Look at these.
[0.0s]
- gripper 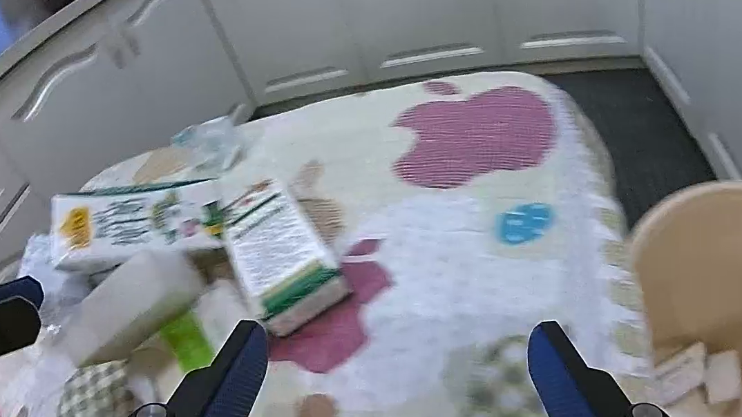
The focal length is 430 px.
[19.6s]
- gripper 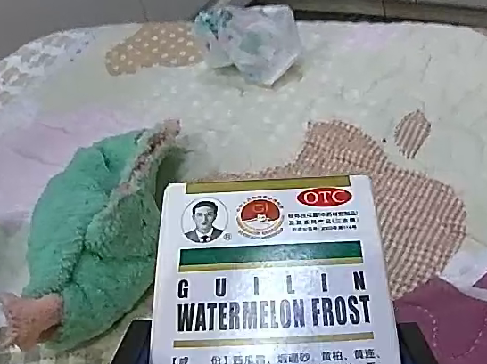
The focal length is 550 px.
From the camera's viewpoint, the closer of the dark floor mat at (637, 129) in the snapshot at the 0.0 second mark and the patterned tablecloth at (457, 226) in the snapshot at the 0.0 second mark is the patterned tablecloth.
